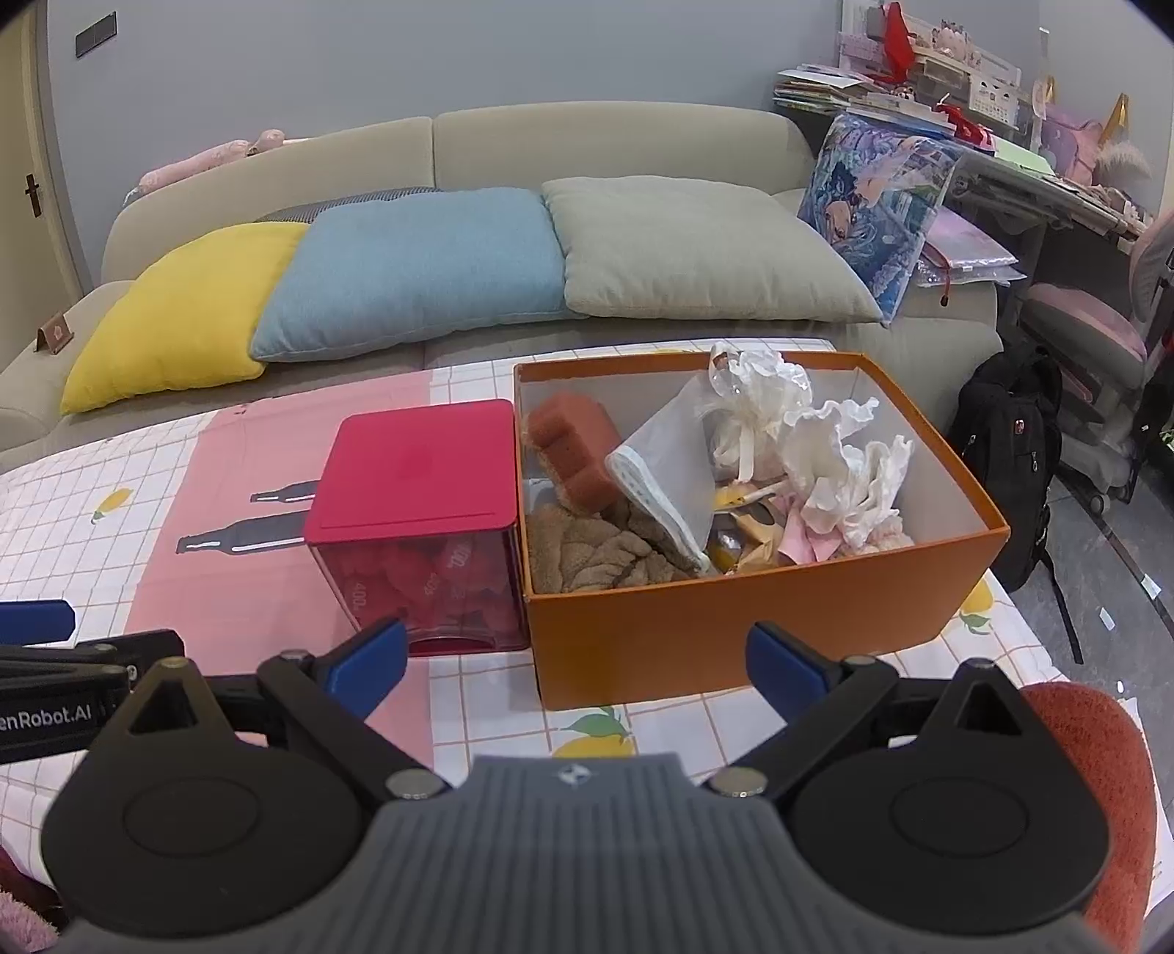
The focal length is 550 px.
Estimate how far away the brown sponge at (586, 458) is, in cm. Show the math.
Real span ≈ 7.8 cm
Edge pixels: (548, 397), (615, 504)
Span in the image = √((615 − 548)² + (504 − 397)²) = 126 px
Depth = focal length × real span ÷ span in the image = 550 × 7.8 ÷ 126 = 34.0 cm
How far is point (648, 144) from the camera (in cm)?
113.2
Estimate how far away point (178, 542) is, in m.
0.427
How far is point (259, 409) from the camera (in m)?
0.586
